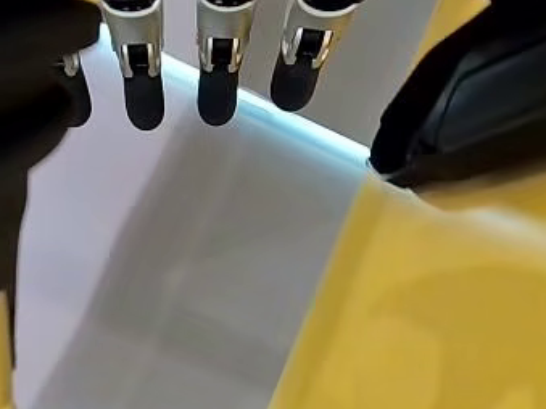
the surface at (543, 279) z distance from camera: 8.2 in
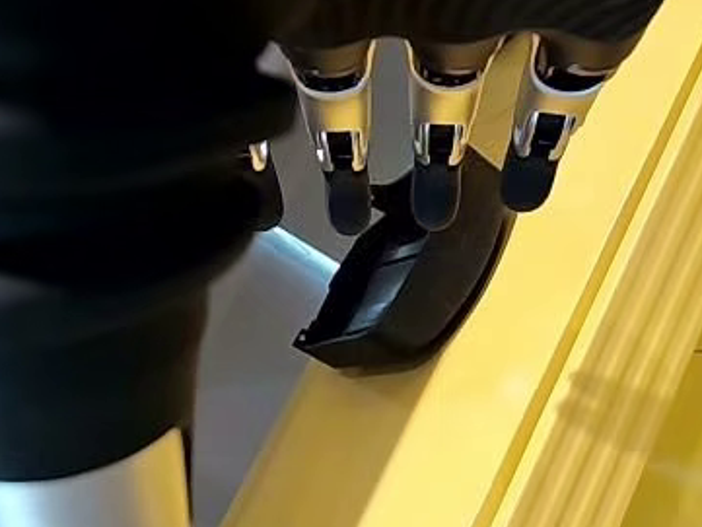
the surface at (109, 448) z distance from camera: 2.6 in
